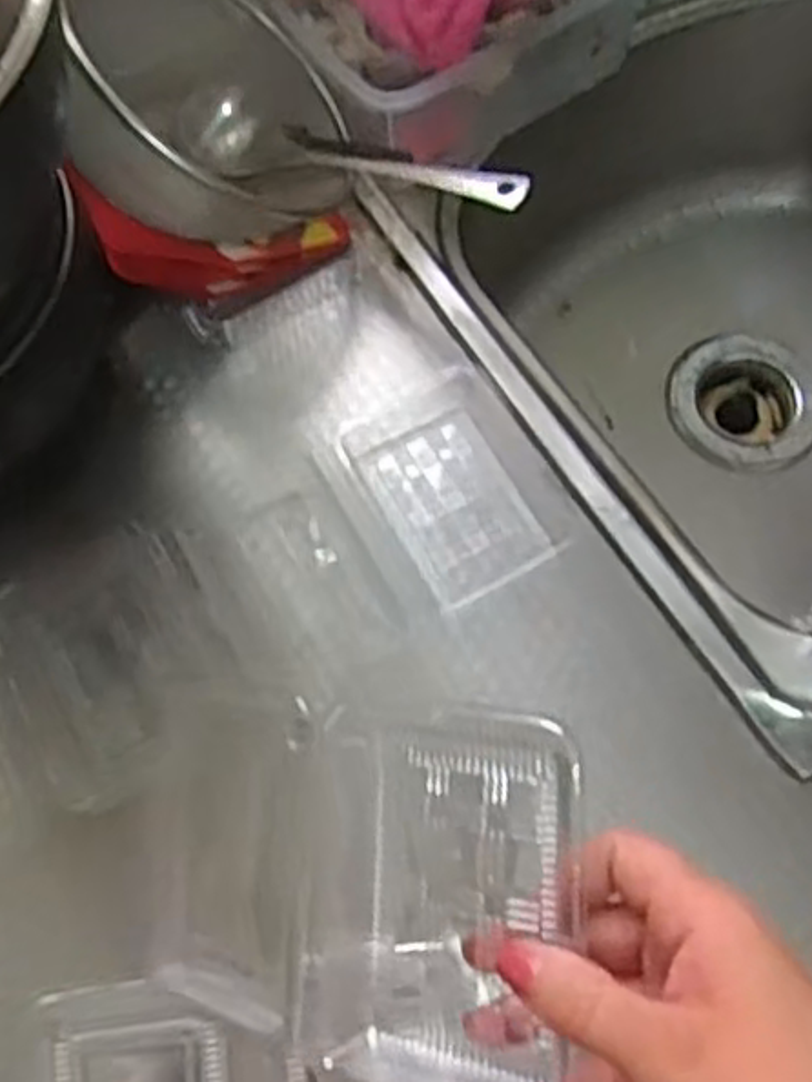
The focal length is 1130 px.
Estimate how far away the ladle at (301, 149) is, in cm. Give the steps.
Edges: (179, 116), (515, 213)
Physical span ≈ 18.5 cm
Span in the image = √((515 − 179)² + (213 − 116)²) = 350 px
Distance from the camera = focal length × physical span ÷ span in the image = 1130 × 18.5 ÷ 350 = 59.7 cm
